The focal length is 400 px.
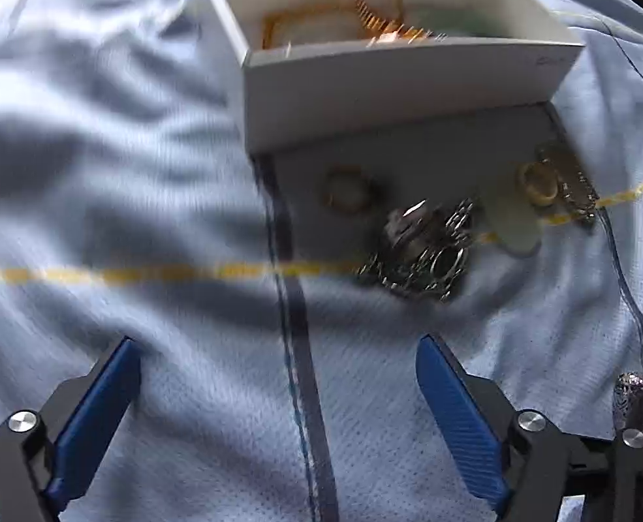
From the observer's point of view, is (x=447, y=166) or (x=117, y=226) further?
(x=447, y=166)

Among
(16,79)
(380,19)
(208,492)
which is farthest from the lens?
(380,19)

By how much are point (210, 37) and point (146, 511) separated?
18.1 cm

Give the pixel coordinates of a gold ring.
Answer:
(349, 190)

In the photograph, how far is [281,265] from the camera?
0.433 feet

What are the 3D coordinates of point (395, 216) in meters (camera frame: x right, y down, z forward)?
(0.027, -0.016, 0.143)

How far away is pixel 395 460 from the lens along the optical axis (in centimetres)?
11.5

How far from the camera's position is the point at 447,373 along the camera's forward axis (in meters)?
0.100

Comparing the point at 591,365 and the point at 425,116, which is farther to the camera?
the point at 425,116

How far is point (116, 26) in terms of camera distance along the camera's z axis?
0.519 feet

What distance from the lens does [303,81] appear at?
0.405ft

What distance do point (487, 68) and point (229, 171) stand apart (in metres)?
0.120

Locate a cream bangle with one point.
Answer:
(538,183)

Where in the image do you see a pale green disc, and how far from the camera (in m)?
(516, 236), 0.153 m

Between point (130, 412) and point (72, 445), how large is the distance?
4.5 cm

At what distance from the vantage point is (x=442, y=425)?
0.097 metres

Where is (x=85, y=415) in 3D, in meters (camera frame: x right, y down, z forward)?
(-0.050, 0.035, 0.072)

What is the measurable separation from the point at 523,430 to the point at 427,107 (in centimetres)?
13.6

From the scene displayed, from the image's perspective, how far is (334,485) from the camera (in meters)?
0.109

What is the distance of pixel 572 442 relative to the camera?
0.233 ft

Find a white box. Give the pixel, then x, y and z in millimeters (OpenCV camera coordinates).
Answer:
[408, 86], at (35, -68, 145)
